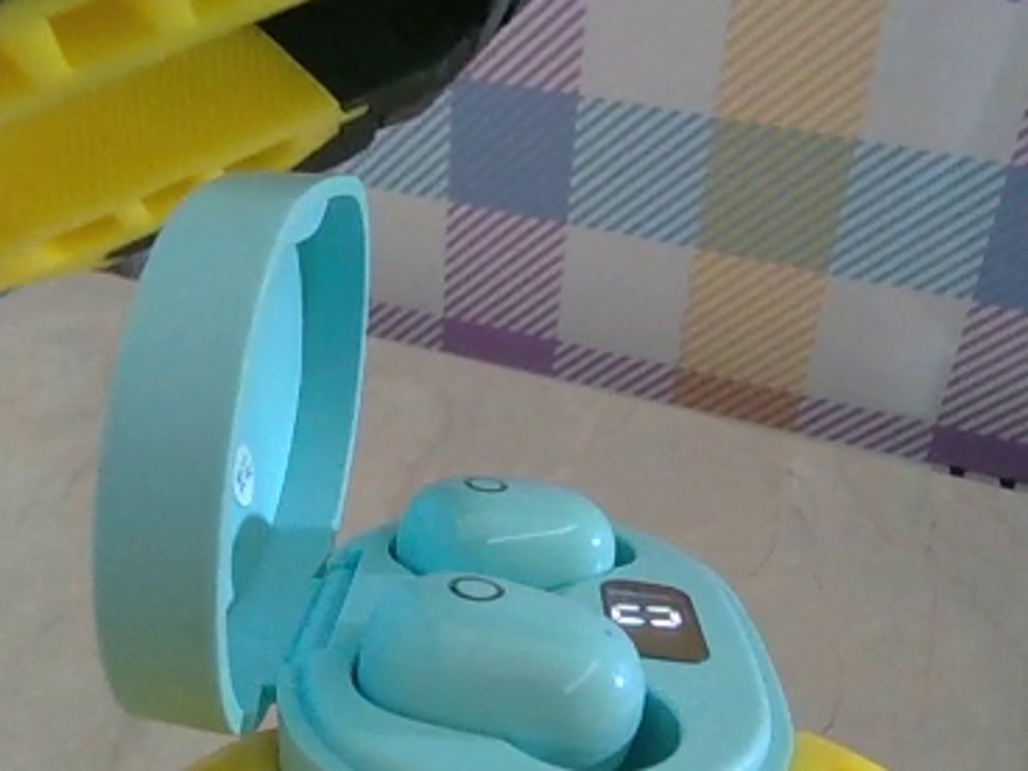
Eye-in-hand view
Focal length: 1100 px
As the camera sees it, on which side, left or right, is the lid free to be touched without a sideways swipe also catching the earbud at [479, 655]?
Left.
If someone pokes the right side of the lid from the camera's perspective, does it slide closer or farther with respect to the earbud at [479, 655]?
Farther.
